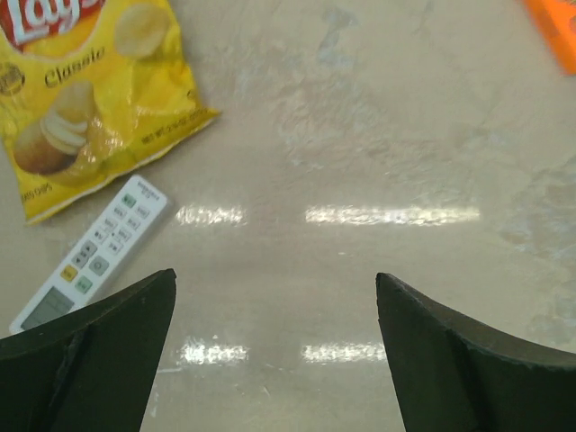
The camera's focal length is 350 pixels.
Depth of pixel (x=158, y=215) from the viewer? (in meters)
0.270 meters
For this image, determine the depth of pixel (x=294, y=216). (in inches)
11.3 inches
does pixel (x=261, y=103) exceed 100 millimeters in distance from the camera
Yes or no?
Yes
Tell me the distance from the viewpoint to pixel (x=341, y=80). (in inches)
11.7 inches
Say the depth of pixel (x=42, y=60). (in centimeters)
26.8 centimeters
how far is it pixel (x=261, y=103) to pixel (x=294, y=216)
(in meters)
0.099 meters
